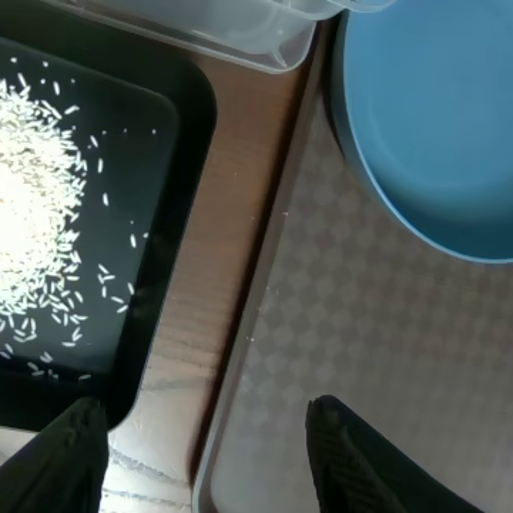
the black tray at <140, 91> vertical displacement from TCP boresight, wrist camera: up 43 millimeters
L/R of the black tray at <140, 91> w.r.t. gripper: left
lens-to-black tray at <140, 91> distance: 242 millimeters
